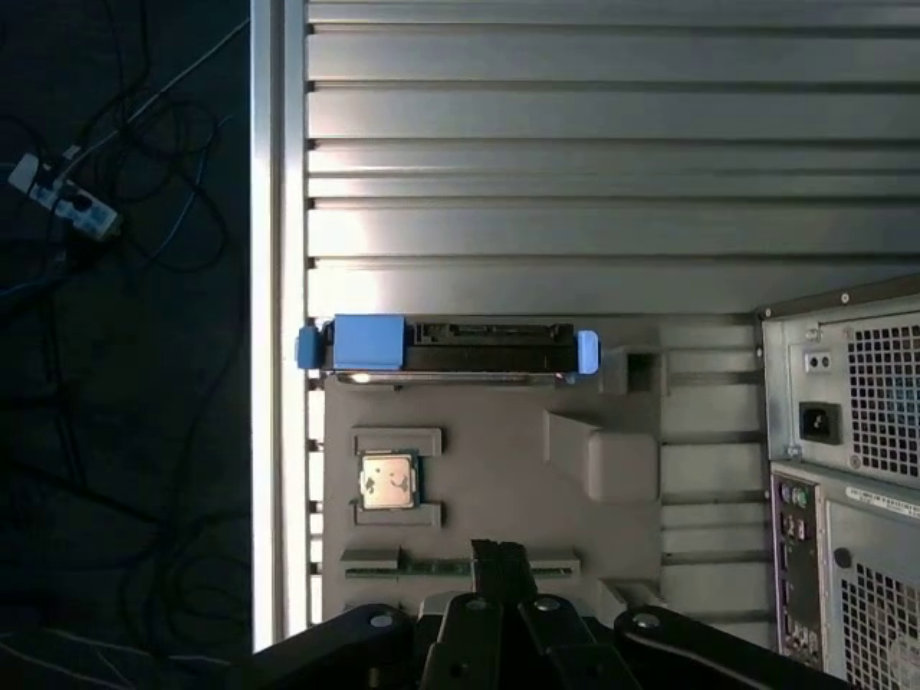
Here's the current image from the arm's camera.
distance camera to the square silver chip:
0.35 metres
the square silver chip span across:
0.03 metres
